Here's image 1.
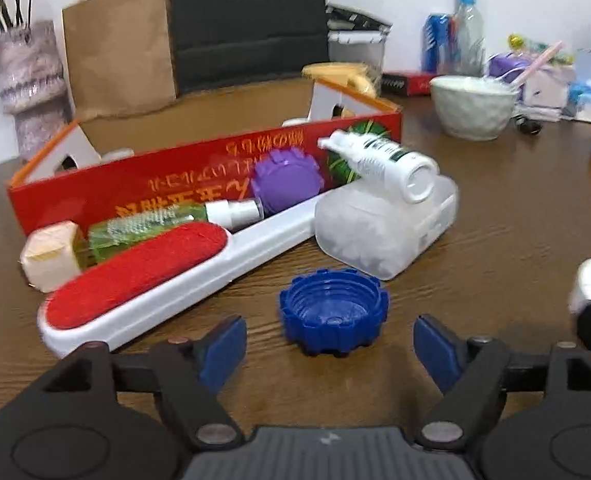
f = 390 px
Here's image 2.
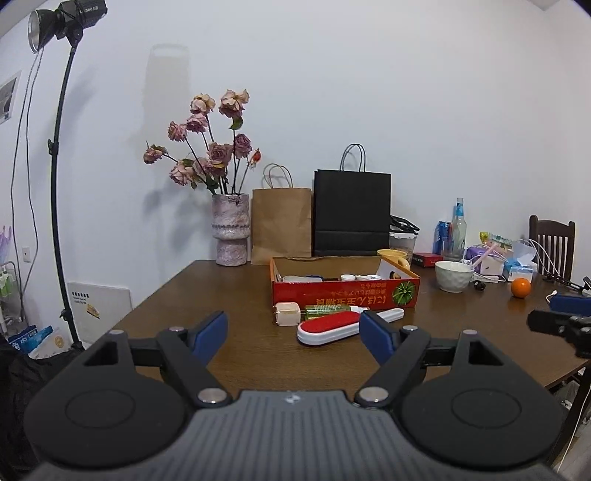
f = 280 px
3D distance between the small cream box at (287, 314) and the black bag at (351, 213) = 0.495 m
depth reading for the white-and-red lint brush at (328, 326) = 0.443 m
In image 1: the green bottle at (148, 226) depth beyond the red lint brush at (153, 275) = 0.052 m
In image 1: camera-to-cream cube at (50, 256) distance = 0.229 m
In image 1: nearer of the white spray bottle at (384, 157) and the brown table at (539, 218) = the white spray bottle
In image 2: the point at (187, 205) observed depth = 0.991 m
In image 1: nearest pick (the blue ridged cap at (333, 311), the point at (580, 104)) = the blue ridged cap at (333, 311)
